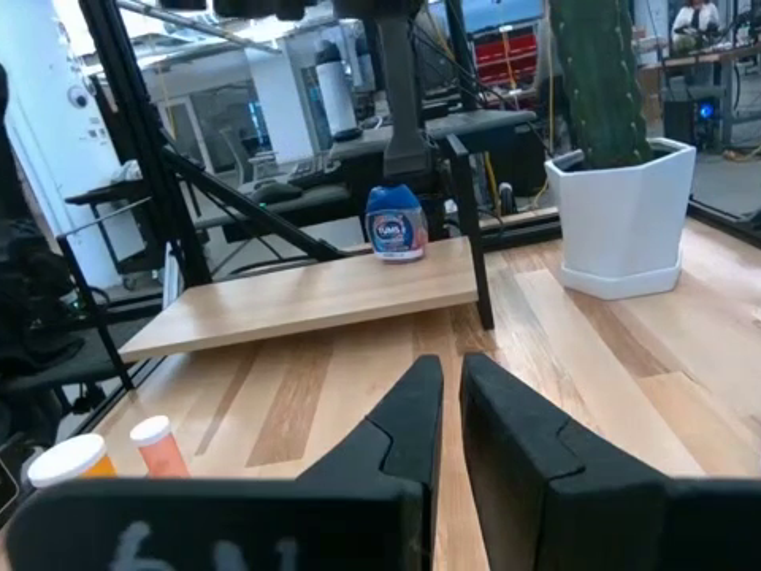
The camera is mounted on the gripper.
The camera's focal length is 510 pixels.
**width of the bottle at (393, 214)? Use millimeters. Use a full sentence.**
A grasp on the bottle at (393, 214) requires a jaw opening of about 77 millimeters.

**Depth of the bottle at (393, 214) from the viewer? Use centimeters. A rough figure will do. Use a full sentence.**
The bottle at (393, 214) appears at a camera distance of 67 centimeters.

